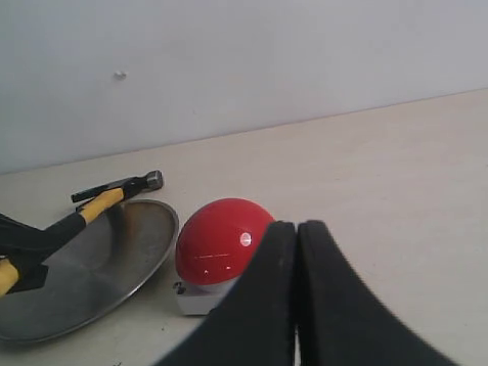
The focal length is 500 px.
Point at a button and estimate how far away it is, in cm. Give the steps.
Location: (220, 240)
Opposite edges: (179, 306), (242, 199)
Size in pixels = √((242 - 179)² + (306 - 199)²) = 124 px
Actual size ≈ 10.0 cm
Depth = focal length · actual size / size in pixels = 500 · 10.0 / 124 = 40.3 cm
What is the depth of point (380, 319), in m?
0.076
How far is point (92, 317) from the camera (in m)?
0.444
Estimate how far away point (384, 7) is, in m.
0.603
